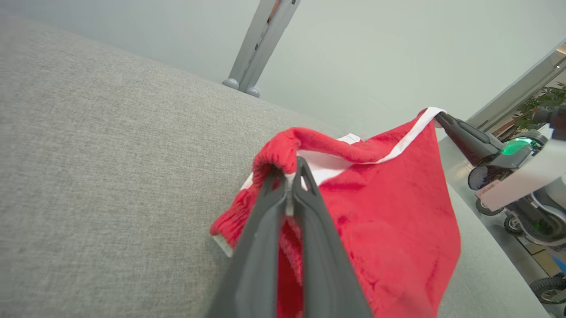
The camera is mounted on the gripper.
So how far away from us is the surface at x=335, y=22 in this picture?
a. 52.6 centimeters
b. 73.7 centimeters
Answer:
a
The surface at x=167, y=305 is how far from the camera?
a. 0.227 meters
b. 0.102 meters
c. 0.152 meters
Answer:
b
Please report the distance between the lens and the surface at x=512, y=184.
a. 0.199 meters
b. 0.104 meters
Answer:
a
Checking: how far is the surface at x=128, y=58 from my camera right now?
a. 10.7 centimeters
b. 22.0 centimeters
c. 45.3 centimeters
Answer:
b
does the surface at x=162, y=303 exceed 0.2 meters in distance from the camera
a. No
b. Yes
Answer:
a
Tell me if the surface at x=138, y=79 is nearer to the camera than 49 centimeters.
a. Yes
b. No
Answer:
a
